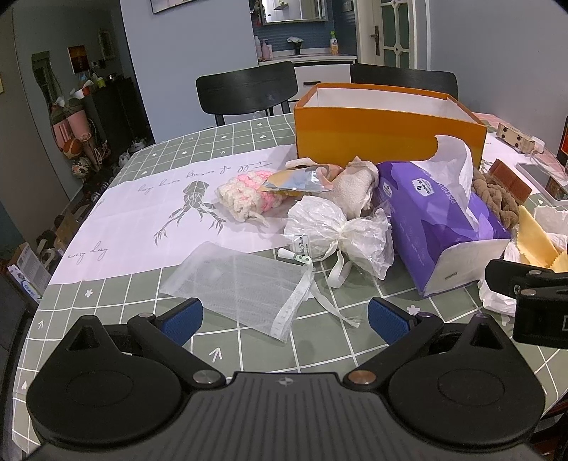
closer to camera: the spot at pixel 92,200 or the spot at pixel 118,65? The spot at pixel 92,200.
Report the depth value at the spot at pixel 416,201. 226 millimeters.
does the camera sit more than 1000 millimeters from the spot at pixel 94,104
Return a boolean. True
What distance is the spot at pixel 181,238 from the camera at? 347 millimeters.
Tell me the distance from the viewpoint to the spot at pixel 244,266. 293 millimeters.
